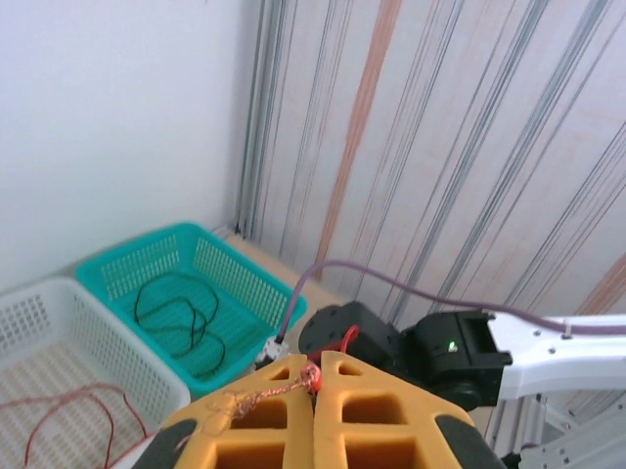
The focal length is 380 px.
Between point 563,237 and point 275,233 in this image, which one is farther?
point 275,233

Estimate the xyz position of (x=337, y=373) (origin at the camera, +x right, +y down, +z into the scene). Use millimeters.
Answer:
(6, 30, 80)

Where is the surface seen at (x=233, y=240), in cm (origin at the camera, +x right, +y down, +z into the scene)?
(-20.3, 2.4, 102.4)

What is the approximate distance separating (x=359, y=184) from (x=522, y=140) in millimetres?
322

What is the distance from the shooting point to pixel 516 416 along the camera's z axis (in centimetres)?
71.9

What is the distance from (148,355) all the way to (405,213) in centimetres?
54.3

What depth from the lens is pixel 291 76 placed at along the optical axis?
817mm

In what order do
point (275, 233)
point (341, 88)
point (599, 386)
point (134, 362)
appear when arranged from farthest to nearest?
point (275, 233)
point (341, 88)
point (134, 362)
point (599, 386)

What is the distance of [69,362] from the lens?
625 mm

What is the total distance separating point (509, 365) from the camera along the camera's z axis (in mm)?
312

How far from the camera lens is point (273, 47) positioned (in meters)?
0.807

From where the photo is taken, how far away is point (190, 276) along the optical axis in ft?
2.758

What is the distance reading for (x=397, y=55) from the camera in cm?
68.5

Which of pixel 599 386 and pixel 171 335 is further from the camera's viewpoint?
pixel 171 335

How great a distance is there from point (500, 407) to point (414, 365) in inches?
20.22

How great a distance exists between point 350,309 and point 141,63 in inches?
23.26

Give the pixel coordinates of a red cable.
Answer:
[313, 377]

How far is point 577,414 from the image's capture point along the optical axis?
738 mm
